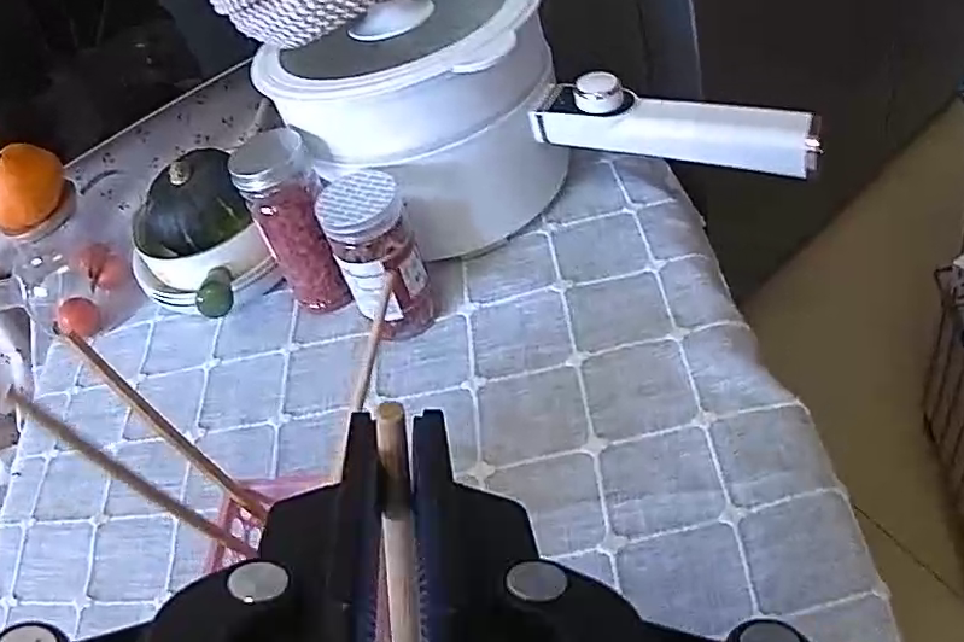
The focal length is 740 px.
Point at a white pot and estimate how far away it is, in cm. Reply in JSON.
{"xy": [440, 91], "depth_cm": 49.1}
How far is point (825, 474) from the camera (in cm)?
36.5
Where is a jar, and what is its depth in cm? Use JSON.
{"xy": [273, 173], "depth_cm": 52.5}
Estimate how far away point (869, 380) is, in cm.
71.2
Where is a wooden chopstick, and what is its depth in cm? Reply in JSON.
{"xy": [165, 429], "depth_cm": 36.5}
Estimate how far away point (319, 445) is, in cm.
50.9
